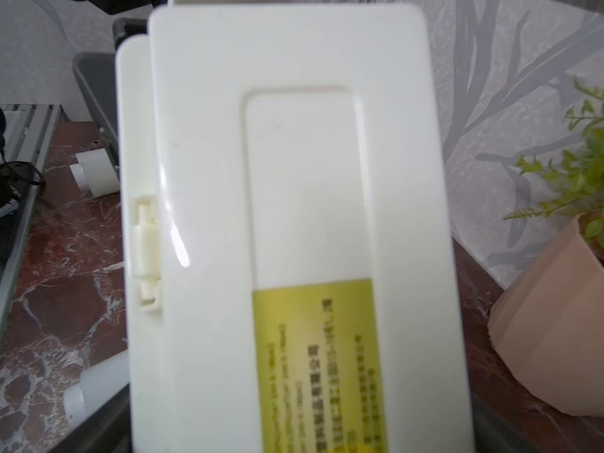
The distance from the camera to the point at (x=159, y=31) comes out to 62 mm.
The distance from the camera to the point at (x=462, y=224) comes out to 582 mm.
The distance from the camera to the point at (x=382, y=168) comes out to 68 mm.
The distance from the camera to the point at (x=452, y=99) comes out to 562 mm.
